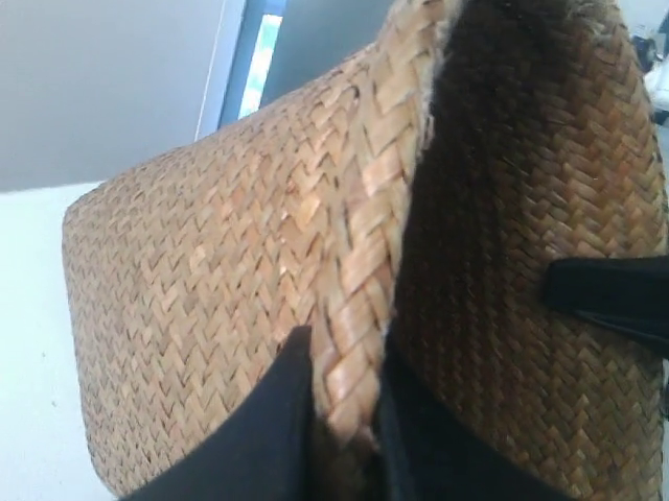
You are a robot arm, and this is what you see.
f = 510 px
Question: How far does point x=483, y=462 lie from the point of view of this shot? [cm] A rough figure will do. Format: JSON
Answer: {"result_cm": 7}

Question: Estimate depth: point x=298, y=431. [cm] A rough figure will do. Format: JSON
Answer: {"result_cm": 8}

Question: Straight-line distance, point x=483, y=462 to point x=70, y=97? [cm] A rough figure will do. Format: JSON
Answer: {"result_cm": 73}

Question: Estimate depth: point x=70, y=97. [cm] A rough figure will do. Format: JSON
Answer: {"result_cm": 67}

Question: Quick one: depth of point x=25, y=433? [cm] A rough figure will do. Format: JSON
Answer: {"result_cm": 40}

